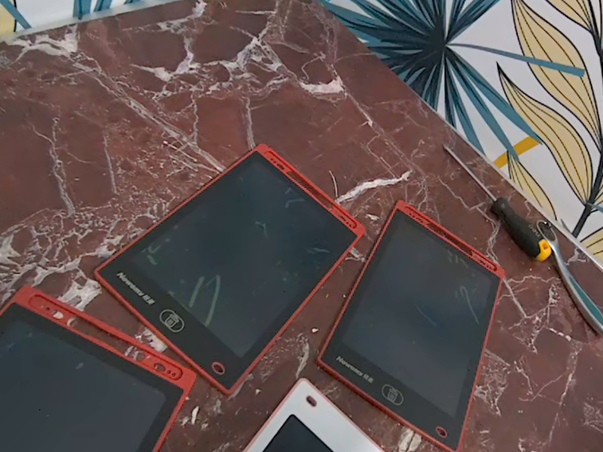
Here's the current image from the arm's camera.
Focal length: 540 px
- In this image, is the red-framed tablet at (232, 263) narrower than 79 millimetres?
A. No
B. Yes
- A. No
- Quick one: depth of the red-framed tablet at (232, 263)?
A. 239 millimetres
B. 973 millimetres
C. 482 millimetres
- C. 482 millimetres
